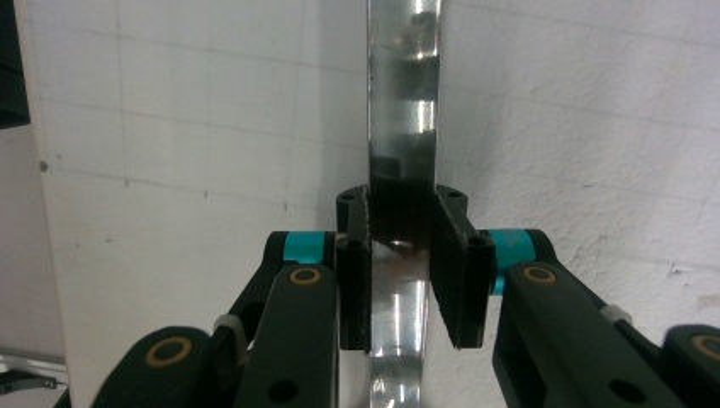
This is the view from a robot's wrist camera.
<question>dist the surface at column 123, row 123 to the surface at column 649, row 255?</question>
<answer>0.164m</answer>
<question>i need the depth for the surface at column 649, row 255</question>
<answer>0.114m</answer>
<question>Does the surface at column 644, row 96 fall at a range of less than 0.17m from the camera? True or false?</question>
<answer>true</answer>
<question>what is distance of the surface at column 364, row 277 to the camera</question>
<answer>0.075m</answer>
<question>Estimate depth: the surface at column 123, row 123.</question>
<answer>0.106m</answer>
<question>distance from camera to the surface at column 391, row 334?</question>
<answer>0.100m</answer>
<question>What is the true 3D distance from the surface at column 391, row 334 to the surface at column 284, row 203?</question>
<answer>0.050m</answer>
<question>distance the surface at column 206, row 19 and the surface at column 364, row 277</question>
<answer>0.079m</answer>
